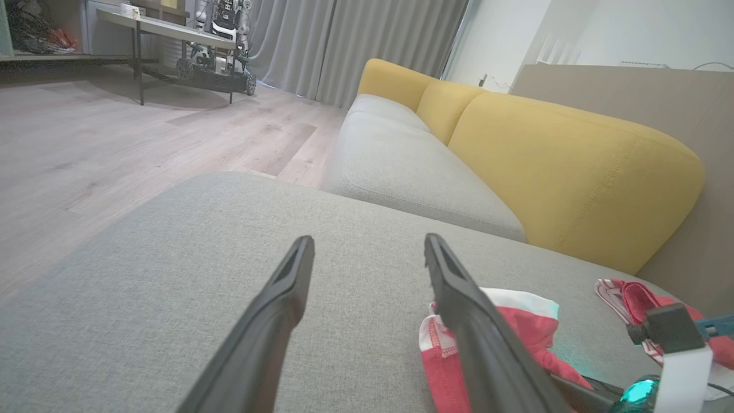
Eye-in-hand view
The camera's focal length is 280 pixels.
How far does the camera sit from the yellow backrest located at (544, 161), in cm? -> 83.7 cm.
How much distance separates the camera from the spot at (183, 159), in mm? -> 1242 mm.
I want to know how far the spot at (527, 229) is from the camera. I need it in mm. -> 827 mm.
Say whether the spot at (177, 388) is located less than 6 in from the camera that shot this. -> No.
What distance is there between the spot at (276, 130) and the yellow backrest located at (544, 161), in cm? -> 172.4 cm.
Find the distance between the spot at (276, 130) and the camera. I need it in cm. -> 200.3 cm.
